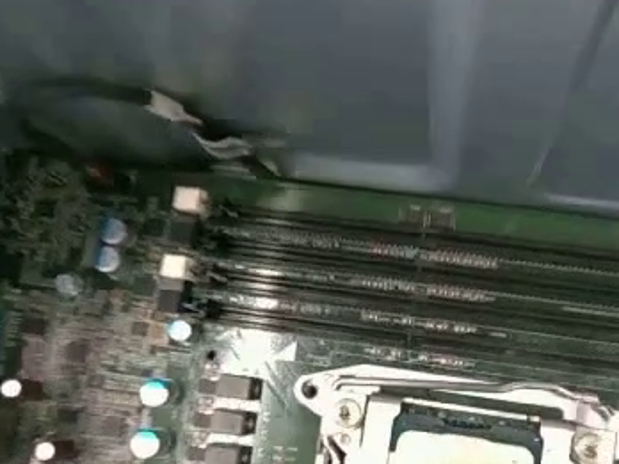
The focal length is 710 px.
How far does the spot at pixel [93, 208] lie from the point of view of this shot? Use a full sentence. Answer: The spot at pixel [93, 208] appears at a camera distance of 238 mm.
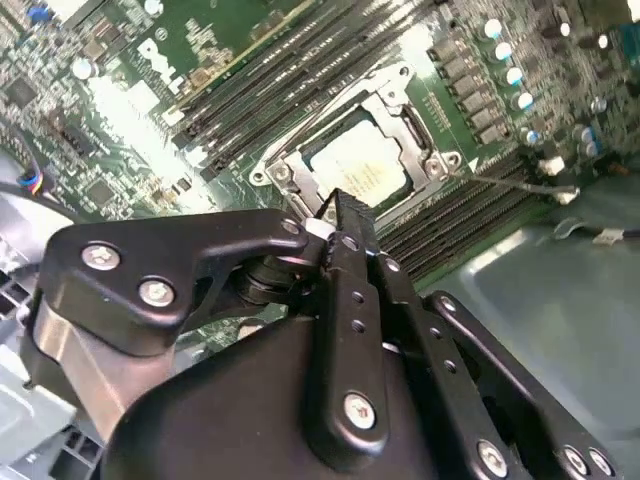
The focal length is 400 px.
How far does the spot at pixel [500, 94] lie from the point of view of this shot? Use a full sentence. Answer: The spot at pixel [500, 94] appears at a camera distance of 214 mm.
